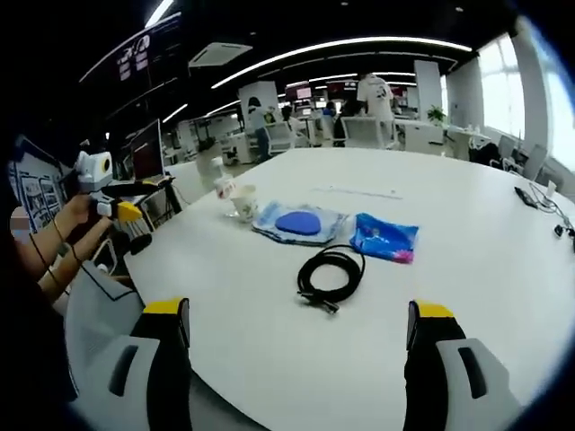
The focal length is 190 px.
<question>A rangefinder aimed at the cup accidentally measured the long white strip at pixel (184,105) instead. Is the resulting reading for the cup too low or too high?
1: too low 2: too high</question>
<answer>2</answer>
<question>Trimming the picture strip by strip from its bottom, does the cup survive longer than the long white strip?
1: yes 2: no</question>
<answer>2</answer>
